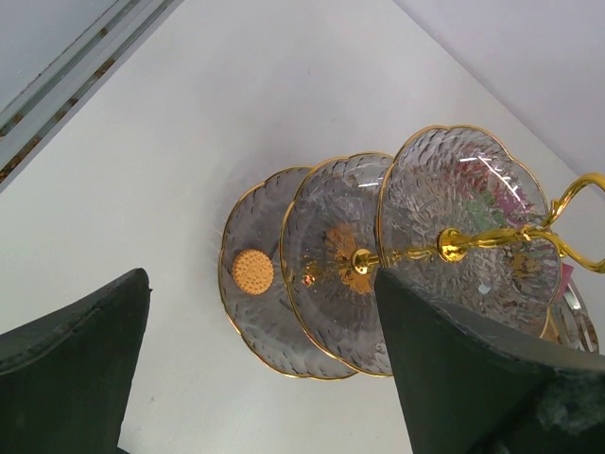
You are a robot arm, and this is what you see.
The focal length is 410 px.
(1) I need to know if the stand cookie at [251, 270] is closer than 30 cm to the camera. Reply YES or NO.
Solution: NO
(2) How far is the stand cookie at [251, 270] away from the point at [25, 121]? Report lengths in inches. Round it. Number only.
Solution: 12
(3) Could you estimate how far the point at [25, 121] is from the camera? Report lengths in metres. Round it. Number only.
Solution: 0.42
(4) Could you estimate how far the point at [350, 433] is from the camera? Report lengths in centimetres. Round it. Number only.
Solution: 47
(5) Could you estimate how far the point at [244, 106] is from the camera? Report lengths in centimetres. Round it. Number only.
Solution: 49
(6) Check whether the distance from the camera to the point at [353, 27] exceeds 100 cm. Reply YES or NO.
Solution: NO
